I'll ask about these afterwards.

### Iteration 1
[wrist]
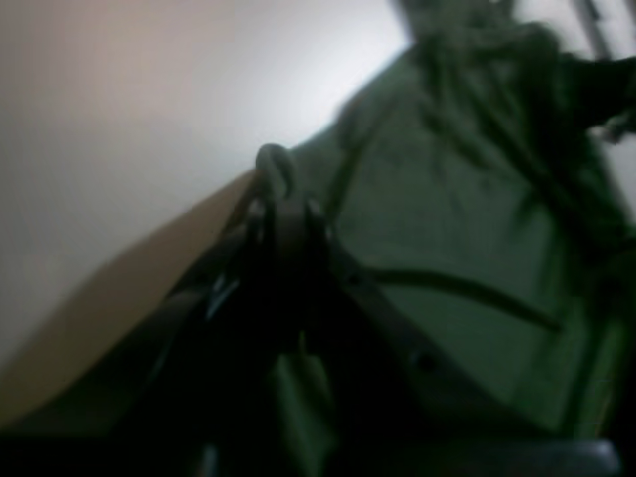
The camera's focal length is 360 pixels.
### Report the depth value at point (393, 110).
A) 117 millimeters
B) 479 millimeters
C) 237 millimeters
C

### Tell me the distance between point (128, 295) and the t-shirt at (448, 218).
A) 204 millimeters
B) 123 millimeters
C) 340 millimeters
A

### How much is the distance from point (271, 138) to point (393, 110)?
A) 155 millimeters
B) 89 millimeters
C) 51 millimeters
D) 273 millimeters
B


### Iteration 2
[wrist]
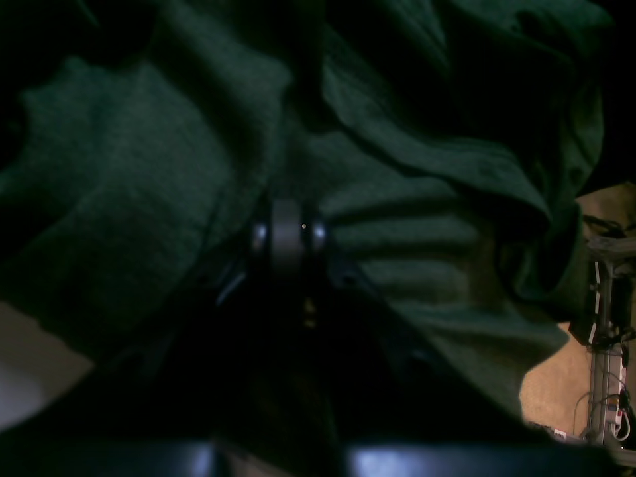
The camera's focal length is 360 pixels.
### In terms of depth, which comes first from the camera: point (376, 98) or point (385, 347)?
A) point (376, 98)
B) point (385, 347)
B

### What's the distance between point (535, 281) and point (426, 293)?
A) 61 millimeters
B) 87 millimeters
A

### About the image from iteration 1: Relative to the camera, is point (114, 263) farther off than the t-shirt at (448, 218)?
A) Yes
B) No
B

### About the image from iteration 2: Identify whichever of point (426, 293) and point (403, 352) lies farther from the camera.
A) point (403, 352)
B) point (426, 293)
B


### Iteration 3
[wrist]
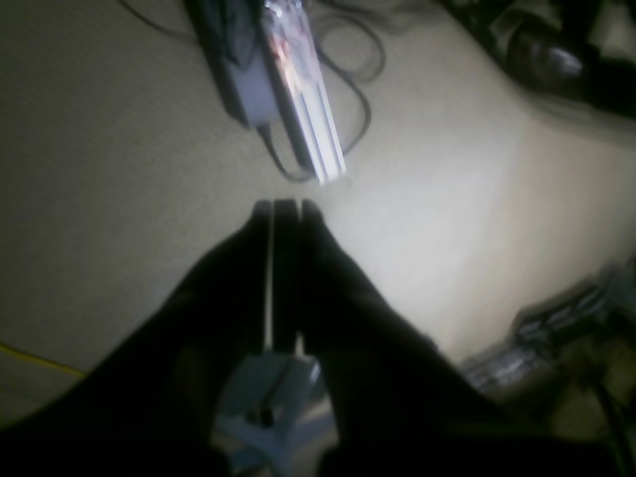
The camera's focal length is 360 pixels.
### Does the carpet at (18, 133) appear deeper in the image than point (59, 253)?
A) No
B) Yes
A

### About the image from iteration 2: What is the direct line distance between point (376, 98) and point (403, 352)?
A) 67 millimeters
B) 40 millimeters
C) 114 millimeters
C

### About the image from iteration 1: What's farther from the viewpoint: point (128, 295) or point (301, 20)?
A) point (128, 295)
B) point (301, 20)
B

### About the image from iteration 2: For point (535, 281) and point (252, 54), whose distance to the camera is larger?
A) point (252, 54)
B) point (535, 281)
B

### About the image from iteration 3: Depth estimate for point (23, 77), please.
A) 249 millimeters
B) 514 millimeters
B

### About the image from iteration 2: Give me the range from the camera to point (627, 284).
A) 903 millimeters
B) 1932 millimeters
B

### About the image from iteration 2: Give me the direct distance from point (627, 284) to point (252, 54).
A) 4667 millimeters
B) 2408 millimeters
B

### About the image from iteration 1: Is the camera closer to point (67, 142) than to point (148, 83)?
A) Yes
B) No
A

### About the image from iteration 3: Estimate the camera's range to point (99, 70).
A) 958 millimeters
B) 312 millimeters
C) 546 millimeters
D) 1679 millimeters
C

